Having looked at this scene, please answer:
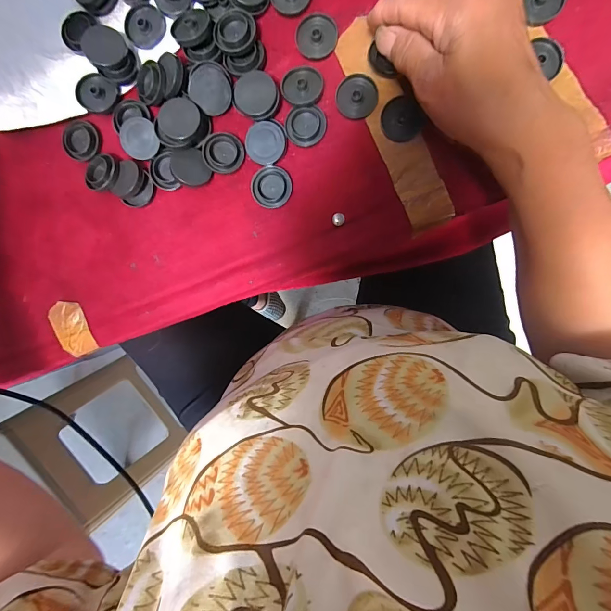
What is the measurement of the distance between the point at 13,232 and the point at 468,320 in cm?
59.9

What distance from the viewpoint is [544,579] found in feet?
0.396

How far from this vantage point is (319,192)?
286 millimetres

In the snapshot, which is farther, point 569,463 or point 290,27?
point 290,27

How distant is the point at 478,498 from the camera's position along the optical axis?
0.146 metres

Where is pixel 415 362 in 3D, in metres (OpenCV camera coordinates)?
(0.066, 0.035, 0.208)

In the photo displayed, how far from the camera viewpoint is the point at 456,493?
0.150 metres

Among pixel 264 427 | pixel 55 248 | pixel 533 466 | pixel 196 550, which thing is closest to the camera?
pixel 533 466

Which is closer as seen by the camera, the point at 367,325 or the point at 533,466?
the point at 533,466

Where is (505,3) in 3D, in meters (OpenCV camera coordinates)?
(0.108, -0.163, 0.186)

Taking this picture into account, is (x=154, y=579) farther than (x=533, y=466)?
Yes

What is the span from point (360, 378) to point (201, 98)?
248 millimetres

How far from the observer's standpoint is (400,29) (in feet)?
0.733

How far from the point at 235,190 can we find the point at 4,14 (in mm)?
256

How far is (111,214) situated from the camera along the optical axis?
0.308m

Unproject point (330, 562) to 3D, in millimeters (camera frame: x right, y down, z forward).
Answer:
(11, 112, 151)

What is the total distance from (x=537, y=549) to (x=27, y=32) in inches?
19.57

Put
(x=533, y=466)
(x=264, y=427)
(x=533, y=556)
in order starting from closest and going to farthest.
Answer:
1. (x=533, y=556)
2. (x=533, y=466)
3. (x=264, y=427)

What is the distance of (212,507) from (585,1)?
425 millimetres

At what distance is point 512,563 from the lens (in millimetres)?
126

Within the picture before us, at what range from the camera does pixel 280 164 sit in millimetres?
285

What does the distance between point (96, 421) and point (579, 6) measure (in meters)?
1.516

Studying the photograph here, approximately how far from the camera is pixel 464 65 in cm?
19.2
